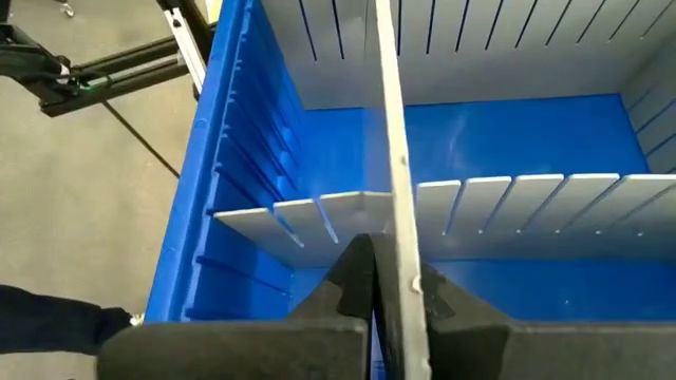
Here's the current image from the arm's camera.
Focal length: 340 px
Query: I'd like the distance from the camera to the point at (176, 118). Use meters.
Result: 1.43 m
Query: Quick check: how far is the point at (120, 212) from the point at (134, 160)? Use meters.
Result: 0.22 m
Query: distance from camera to the point at (134, 160)? Use meters.
Result: 1.37 m
Query: which one closer to camera, the point at (120, 212) or the point at (114, 320)?
Result: The point at (114, 320)
Query: Find how much deeper the point at (52, 25) is than the point at (36, 242) in this image. Use meters.
Result: 0.48 m
Query: How far back from the lens is the point at (98, 149)? Use meters.
Result: 1.42 m
